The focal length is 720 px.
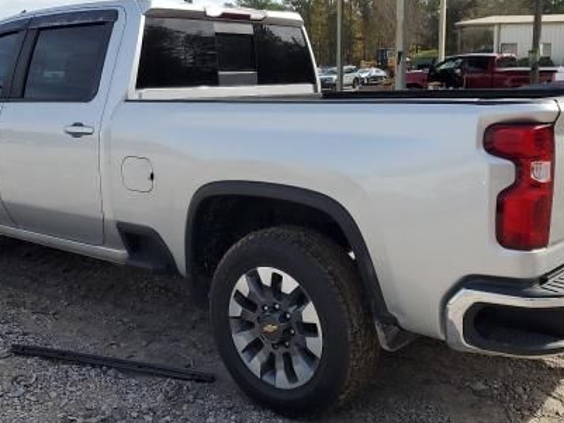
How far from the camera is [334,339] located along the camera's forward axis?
3.15m

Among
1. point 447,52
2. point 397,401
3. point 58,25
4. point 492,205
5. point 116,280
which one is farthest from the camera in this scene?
point 447,52

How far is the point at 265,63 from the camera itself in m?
5.11

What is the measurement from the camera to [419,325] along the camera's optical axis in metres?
2.99

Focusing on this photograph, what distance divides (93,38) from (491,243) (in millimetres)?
2738

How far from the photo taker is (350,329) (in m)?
3.12

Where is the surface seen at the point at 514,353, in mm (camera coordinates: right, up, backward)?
(867, -531, -2742)

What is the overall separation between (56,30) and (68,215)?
3.89 ft

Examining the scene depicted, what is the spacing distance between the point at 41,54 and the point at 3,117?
481mm

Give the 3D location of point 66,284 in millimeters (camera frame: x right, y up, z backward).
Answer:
(-1651, -560, -5509)

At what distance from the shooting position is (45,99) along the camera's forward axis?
445cm

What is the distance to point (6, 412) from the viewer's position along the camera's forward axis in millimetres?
3538

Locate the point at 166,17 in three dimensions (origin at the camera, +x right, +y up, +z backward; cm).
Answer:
(-69, 116, -429)

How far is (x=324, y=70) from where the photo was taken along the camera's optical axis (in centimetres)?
3984

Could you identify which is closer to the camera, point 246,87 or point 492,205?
point 492,205

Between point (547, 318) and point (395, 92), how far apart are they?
2576mm

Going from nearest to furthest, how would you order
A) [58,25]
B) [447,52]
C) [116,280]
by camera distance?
[58,25]
[116,280]
[447,52]

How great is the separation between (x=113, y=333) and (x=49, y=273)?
4.92 feet

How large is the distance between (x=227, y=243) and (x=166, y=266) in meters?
0.38

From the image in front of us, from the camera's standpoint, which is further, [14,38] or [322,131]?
[14,38]

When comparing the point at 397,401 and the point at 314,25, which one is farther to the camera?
the point at 314,25

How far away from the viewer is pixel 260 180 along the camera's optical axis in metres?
3.31

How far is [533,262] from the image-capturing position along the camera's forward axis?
269cm
